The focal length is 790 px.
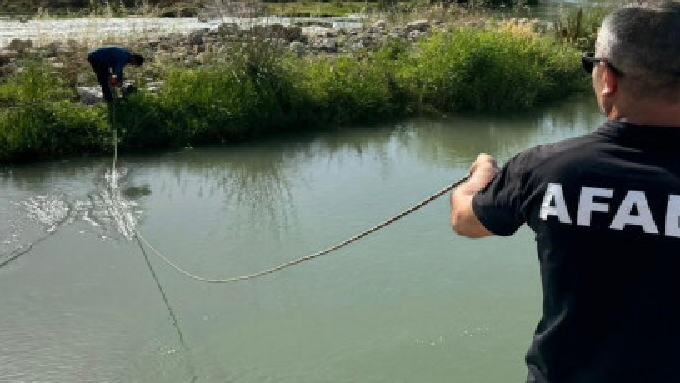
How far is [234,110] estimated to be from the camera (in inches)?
432

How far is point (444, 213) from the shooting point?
7.85 metres

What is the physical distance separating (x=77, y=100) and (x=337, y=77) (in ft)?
12.5

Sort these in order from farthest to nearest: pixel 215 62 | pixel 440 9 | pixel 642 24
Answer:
pixel 440 9 > pixel 215 62 > pixel 642 24

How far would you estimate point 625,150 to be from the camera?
1.62 metres

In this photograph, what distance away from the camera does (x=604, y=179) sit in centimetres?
161

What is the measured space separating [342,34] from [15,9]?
598 inches

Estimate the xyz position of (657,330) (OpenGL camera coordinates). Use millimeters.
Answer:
(664, -290, -1638)

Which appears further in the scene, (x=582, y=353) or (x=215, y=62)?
(x=215, y=62)

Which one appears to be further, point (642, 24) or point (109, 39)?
point (109, 39)

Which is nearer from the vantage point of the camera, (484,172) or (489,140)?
(484,172)

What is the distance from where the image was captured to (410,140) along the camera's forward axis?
36.9 feet

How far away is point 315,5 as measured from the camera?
29378 mm

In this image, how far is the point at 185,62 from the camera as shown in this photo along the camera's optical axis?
13.0 meters

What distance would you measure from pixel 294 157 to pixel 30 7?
67.0ft

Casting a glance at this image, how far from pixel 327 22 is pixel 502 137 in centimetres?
1112

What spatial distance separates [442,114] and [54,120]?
19.3ft

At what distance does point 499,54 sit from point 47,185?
294 inches

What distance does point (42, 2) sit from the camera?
2763 cm

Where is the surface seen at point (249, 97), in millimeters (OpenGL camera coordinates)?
(-1282, 1336, -11154)

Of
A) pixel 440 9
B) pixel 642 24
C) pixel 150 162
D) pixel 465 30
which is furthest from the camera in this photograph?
pixel 440 9

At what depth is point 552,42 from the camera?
15189 millimetres

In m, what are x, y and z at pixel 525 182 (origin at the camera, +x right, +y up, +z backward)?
(0.43, 0.02, -1.80)
